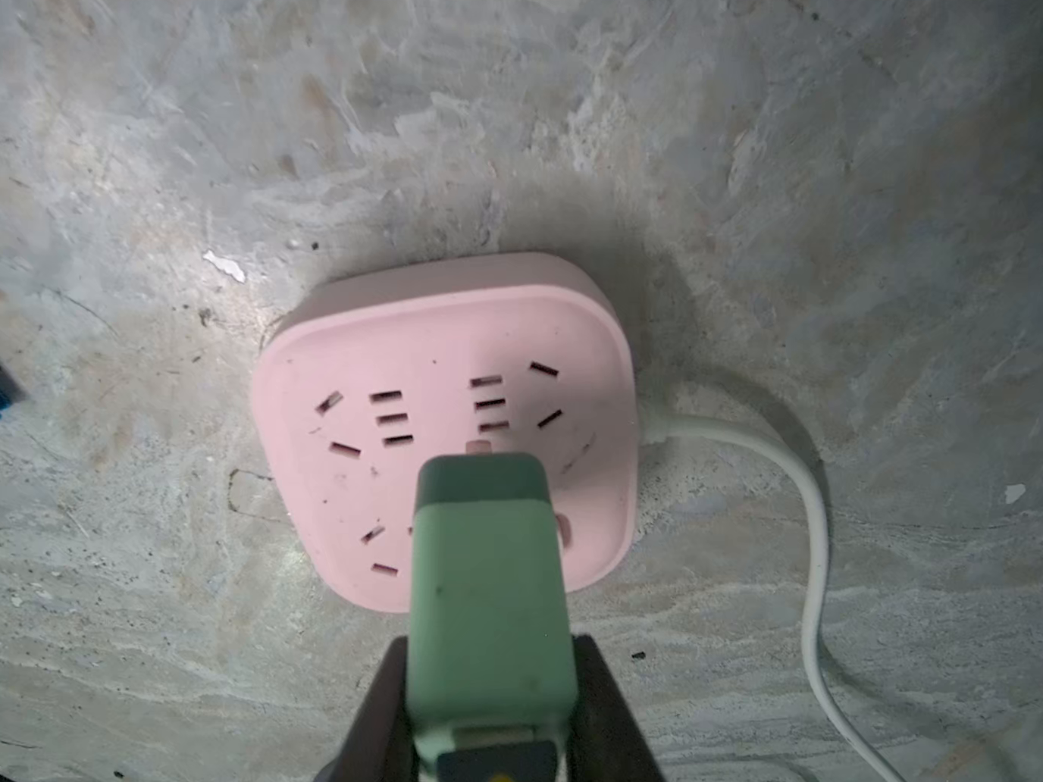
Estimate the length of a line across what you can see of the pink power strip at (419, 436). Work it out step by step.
Physical size ≈ 9.7 cm
Endpoints: (267, 456), (635, 409)
Apparent size = √((635 - 267)² + (456 - 409)²) = 371 px
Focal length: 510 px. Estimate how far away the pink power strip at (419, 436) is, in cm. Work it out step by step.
Distance from the camera = focal length × physical size / apparent size = 510 × 9.7 / 371 = 13.3 cm
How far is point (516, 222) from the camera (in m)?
0.138
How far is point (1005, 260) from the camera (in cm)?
14.5
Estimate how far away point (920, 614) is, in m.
0.212
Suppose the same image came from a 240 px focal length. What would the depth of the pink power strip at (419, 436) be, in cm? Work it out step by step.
Distance from the camera = focal length × physical size / apparent size = 240 × 9.7 / 371 = 6.3 cm
